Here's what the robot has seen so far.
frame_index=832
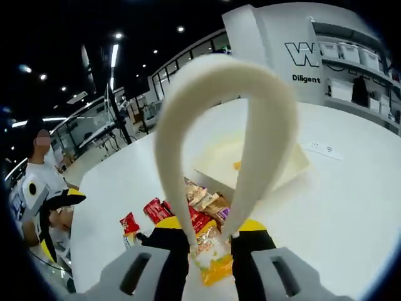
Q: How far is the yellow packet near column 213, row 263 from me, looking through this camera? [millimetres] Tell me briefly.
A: Its depth is about 104 millimeters.
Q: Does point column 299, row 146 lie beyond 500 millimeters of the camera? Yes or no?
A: No.
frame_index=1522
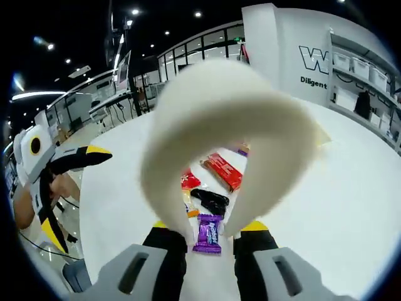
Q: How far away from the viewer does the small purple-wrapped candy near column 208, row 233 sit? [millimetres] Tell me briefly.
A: It's about 121 millimeters away.
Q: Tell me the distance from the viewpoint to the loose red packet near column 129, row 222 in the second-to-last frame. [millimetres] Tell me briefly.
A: Maybe 174 millimeters.
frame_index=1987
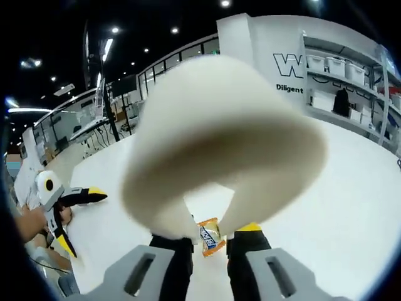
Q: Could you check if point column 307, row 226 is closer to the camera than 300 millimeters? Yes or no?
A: Yes.
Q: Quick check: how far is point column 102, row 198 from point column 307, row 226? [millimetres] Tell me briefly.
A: About 405 millimeters, straight-line.
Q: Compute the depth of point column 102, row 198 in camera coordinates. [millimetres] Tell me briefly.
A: Point column 102, row 198 sits about 221 millimeters away.
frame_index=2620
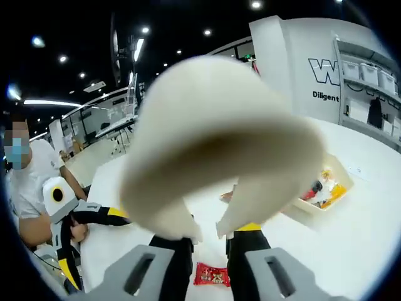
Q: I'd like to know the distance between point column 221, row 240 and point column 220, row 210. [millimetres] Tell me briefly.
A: About 55 millimeters.
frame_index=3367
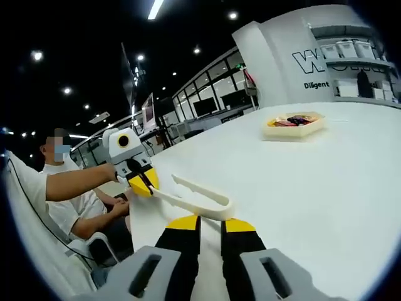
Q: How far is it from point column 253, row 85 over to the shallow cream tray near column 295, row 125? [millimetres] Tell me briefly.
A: Around 2561 millimeters, point to point.
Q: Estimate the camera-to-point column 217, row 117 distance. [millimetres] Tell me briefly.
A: Estimated at 2280 millimeters.
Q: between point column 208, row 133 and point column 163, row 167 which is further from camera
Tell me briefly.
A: Point column 208, row 133 is farther.
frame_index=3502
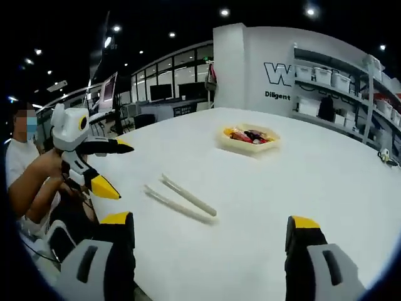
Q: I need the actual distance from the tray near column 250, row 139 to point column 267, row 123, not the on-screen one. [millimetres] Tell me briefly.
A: I'd say 390 millimeters.
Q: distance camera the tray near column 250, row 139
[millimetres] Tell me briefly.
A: 385 millimeters.
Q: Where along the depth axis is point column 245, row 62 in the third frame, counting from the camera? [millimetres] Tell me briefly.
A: Roughly 1883 millimeters.
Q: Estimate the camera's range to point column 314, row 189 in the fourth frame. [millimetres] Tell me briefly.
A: 153 millimeters from the camera.
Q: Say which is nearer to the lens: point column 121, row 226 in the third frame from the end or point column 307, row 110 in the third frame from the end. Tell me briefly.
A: The nearer one is point column 121, row 226 in the third frame from the end.
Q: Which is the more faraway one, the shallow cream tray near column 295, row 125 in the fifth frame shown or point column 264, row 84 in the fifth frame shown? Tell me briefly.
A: My answer is point column 264, row 84 in the fifth frame shown.
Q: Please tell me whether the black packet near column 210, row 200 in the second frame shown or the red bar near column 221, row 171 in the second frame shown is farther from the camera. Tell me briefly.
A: The red bar, I'd say.
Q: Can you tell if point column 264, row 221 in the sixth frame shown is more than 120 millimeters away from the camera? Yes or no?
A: Yes.
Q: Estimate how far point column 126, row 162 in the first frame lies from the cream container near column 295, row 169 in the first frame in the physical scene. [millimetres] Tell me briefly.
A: It's about 479 millimeters.
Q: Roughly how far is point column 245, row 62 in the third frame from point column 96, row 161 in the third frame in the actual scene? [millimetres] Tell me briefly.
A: They're about 2553 millimeters apart.
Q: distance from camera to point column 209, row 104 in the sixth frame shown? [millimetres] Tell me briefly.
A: That's 2700 millimeters.
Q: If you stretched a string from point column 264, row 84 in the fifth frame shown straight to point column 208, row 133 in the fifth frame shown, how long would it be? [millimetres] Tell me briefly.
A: My estimate is 2252 millimeters.
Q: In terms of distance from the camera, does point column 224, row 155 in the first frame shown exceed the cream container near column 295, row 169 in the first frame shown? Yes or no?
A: Yes.
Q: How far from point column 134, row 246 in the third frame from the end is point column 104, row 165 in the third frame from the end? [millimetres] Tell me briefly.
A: Looks like 455 millimeters.
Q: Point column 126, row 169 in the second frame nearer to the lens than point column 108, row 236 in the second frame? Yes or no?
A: No.
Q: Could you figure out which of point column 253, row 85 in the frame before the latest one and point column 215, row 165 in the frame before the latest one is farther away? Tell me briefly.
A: Point column 253, row 85 in the frame before the latest one is further.
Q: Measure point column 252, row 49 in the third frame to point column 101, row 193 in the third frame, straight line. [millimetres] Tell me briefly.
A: Roughly 2680 millimeters.
